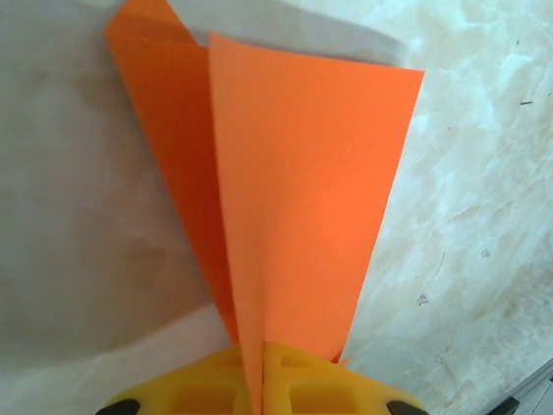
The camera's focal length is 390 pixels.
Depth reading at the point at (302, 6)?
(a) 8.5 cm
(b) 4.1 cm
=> (a) 8.5 cm
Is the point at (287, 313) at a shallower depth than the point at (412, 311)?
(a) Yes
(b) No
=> (a) Yes
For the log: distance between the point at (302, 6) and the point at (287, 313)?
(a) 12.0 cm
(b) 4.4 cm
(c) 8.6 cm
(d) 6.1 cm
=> (c) 8.6 cm
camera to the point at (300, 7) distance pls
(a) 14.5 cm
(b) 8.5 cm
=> (b) 8.5 cm
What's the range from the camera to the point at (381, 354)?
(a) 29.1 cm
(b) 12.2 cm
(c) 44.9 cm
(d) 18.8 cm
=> (d) 18.8 cm
